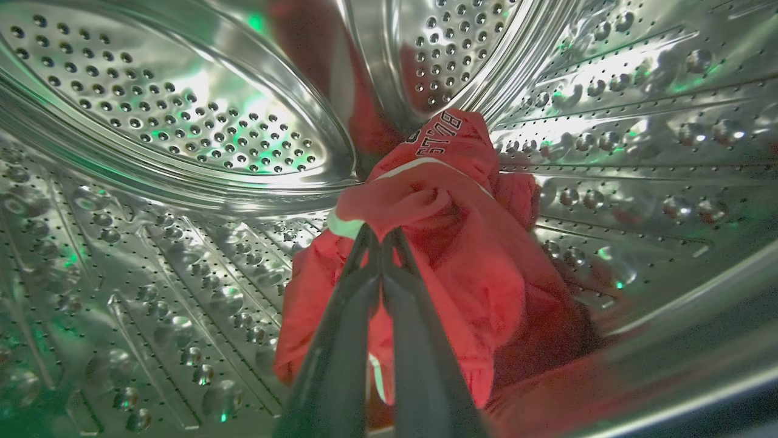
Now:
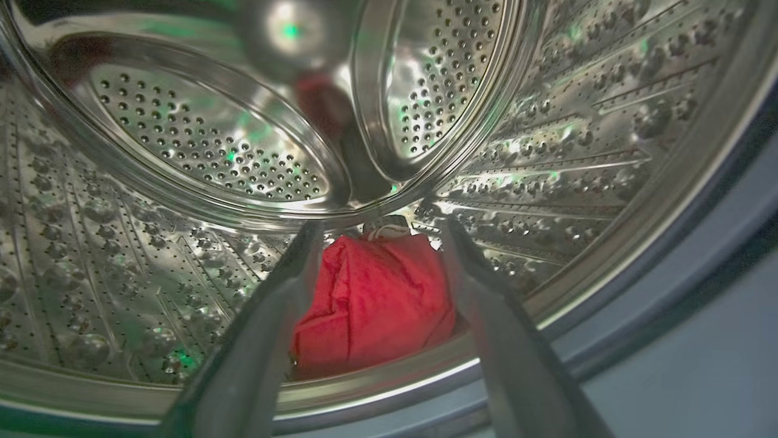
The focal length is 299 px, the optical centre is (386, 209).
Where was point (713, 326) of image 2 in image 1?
out of view
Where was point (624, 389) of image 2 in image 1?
out of view
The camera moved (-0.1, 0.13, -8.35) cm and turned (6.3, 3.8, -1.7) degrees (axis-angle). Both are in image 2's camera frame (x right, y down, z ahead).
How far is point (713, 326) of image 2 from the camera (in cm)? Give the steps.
Match in image 1: out of view, so can't triangulate
Estimated depth ≈ 10.4 cm
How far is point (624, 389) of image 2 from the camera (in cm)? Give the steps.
Match in image 1: out of view, so can't triangulate
Estimated depth ≈ 12.5 cm
